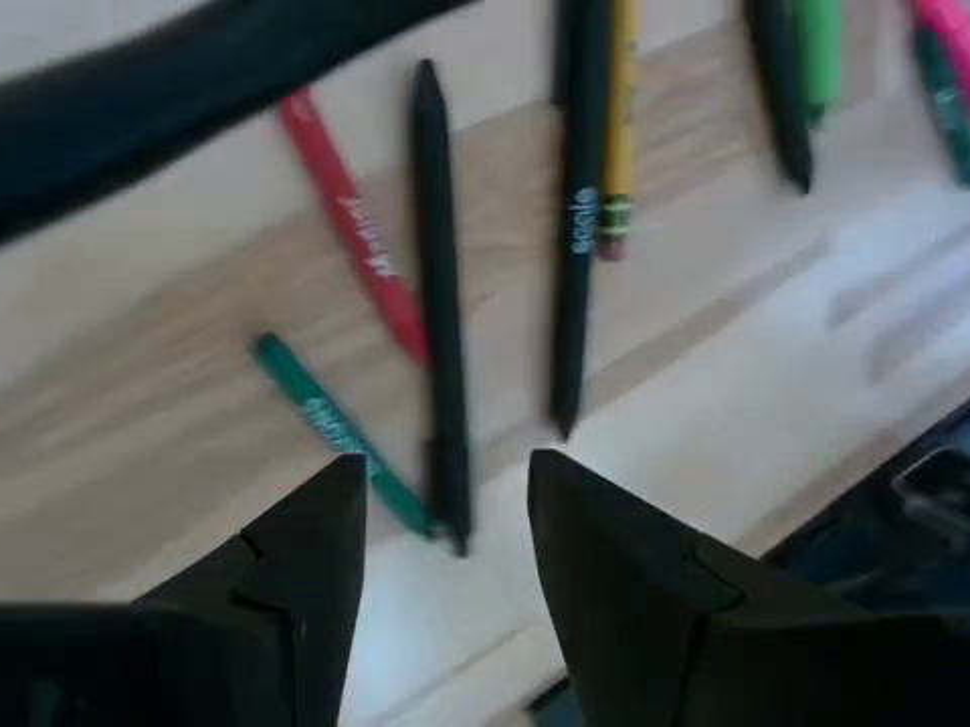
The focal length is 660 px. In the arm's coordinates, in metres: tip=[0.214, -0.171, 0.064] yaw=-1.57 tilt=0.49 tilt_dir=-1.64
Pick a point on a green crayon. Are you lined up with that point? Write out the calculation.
Green crayon: pixel (304, 392)
Going straight down, the gripper lands at: (302, 354)
Error right in the image ≈ -0.001 m
Error up in the image ≈ -0.010 m
Image right, in the arm's axes = (cos(yaw), sin(yaw)) = (cos(-1.57), sin(-1.57)) = (0.001, -1.000)
Image up, in the arm's axes = (-sin(yaw), cos(yaw)) = (1.000, 0.001)
Move = error right × image right + error up × image up = -0.001 × (0.001, -1.000) + (-0.010) × (1.000, 0.001) = (-0.010, 0.001) m
New position = tip + move = (0.214, -0.171) + (-0.010, 0.001) = (0.204, -0.170) m
Length of the move = √((-0.010)² + 0.001²) = 0.010 m
Lined up (within 0.02 m)? 0.010 < 0.02, so yes
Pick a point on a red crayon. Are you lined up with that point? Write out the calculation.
Red crayon: pixel (354, 223)
Going straight down, the gripper lands at: (302, 354)
Error right in the image ≈ 0.016 m
Error up in the image ≈ 0.032 m
Image right, in the arm's axes = (cos(yaw), sin(yaw)) = (cos(-1.57), sin(-1.57)) = (0.001, -1.000)
Image up, in the arm's axes = (-sin(yaw), cos(yaw)) = (1.000, 0.001)
Move = error right × image right + error up × image up = 0.016 × (0.001, -1.000) + 0.032 × (1.000, 0.001) = (0.032, -0.016) m
New position = tip + move = (0.214, -0.171) + (0.032, -0.016) = (0.246, -0.187) m
Length of the move = √(0.032² + (-0.016)²) = 0.036 m
Lined up (within 0.02 m)? 0.036 ≥ 0.02, so no
